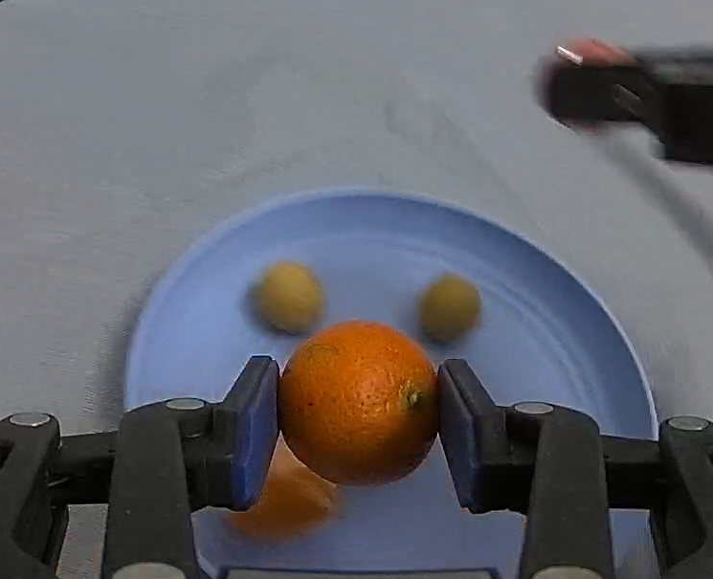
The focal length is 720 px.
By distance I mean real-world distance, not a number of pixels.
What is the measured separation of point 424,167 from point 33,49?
238 millimetres

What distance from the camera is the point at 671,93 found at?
0.139 m

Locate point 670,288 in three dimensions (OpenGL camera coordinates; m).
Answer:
(0.160, -0.003, -0.340)

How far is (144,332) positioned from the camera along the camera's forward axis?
0.245 metres

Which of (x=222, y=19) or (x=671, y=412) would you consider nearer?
(x=671, y=412)

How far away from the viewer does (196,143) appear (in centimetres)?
34.7

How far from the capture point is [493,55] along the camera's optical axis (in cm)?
44.8

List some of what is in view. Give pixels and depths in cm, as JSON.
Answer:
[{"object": "round pale-blue plastic plate", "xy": [586, 330], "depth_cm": 29.6}]

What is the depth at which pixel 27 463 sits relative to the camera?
0.082 m

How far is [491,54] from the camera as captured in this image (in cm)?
44.8

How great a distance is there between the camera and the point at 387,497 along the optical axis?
247 mm

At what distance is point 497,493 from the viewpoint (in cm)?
10.2

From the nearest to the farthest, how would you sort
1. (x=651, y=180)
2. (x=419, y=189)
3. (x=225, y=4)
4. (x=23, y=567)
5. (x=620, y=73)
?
1. (x=23, y=567)
2. (x=620, y=73)
3. (x=419, y=189)
4. (x=651, y=180)
5. (x=225, y=4)

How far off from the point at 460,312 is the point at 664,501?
0.659 feet

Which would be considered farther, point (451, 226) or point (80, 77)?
point (80, 77)

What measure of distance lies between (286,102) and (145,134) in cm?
8.1

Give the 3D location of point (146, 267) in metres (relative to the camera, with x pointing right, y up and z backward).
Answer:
(-0.089, 0.008, -0.295)

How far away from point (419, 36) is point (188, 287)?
0.866 feet
